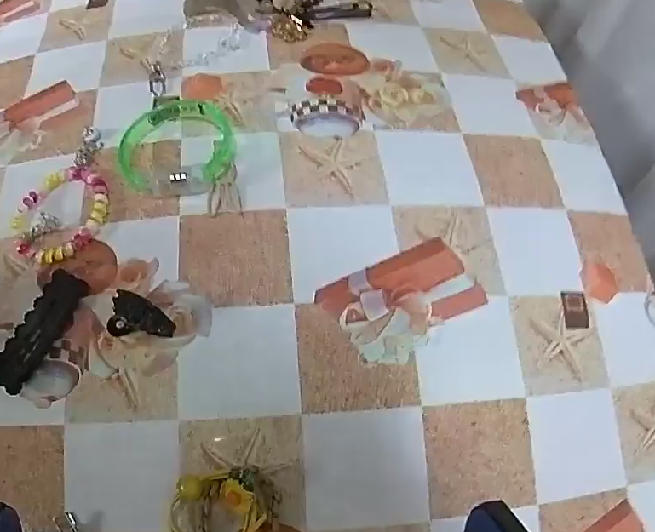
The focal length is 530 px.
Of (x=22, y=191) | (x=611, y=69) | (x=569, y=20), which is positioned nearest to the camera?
(x=22, y=191)

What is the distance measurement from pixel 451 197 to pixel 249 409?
0.188 metres

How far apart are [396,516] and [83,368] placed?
0.192m

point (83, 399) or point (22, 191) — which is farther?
point (22, 191)

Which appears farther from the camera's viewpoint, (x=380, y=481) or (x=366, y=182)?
(x=366, y=182)

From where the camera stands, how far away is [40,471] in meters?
0.239

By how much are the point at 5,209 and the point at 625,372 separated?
0.427 meters

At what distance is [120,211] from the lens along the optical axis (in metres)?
0.315

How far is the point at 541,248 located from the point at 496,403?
0.367 feet

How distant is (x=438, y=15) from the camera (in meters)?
0.432

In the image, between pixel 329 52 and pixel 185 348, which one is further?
pixel 329 52

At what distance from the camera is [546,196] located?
1.157 feet

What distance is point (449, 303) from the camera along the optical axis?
307mm

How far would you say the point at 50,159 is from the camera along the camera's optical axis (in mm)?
331

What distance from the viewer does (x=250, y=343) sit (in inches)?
11.19

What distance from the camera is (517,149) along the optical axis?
0.369 metres

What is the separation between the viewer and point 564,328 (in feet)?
1.011

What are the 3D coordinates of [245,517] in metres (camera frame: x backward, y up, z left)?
(-0.241, -0.126, 0.039)

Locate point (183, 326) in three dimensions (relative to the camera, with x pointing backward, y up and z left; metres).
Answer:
(-0.285, -0.033, 0.080)

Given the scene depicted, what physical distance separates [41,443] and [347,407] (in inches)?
6.76

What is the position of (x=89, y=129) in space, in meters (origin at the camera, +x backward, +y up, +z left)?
(-0.341, 0.104, 0.165)

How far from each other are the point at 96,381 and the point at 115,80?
23.8cm

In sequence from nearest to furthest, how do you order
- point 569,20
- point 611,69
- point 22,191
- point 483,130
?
point 22,191 < point 483,130 < point 611,69 < point 569,20
